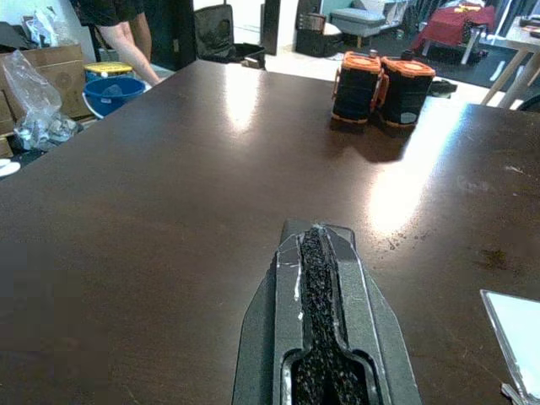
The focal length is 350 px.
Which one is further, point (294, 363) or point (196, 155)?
point (196, 155)

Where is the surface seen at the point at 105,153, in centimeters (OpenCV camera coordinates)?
(-18.9, -6.6, 40.4)

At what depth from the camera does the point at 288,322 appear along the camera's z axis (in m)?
0.071

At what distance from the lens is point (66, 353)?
0.211 metres

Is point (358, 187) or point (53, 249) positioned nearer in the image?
point (53, 249)

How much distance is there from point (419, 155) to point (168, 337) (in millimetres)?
398

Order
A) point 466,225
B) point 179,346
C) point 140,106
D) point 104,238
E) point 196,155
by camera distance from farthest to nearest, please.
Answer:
point 140,106 > point 196,155 > point 466,225 > point 104,238 > point 179,346

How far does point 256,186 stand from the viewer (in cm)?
37.4

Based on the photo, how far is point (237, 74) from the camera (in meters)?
0.694

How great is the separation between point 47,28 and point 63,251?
69.33 inches

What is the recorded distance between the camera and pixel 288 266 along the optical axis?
0.289 feet

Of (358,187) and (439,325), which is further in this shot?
(358,187)

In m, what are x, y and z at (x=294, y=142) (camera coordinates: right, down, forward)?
(0.031, -0.091, 0.472)

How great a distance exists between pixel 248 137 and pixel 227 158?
6.4cm

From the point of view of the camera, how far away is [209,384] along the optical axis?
20.3 cm

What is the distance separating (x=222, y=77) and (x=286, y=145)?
29.2 centimetres

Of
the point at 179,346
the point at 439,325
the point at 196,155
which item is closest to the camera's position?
the point at 179,346

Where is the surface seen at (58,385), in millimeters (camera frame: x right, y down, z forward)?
(-116, 96, 196)

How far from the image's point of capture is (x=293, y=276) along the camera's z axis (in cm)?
8.3

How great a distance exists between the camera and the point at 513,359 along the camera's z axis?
23.5 centimetres

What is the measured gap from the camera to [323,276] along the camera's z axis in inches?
3.26

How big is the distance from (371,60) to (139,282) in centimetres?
45.6

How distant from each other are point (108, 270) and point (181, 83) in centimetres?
44.7
